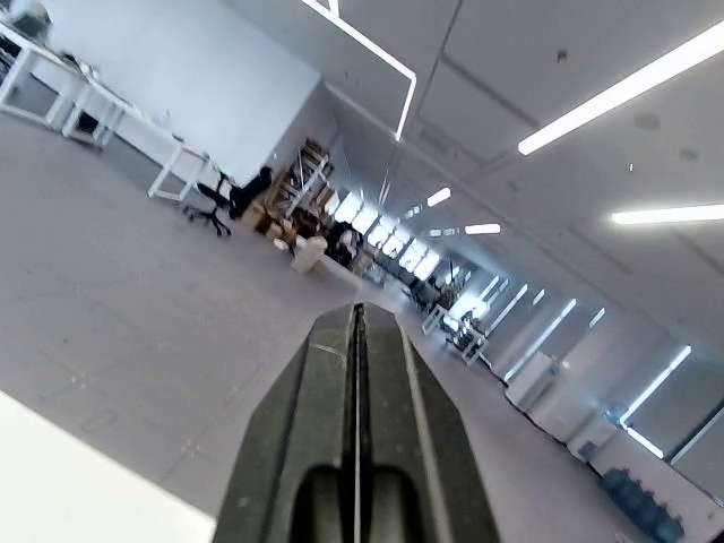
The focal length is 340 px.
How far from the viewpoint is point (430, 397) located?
0.211 ft

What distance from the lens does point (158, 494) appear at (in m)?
0.368

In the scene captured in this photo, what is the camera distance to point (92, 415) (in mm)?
1096

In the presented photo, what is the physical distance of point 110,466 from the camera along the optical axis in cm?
36.3

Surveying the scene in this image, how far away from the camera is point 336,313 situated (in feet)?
0.286

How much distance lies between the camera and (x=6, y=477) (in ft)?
0.968

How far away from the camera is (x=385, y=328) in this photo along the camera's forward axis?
3.06 inches
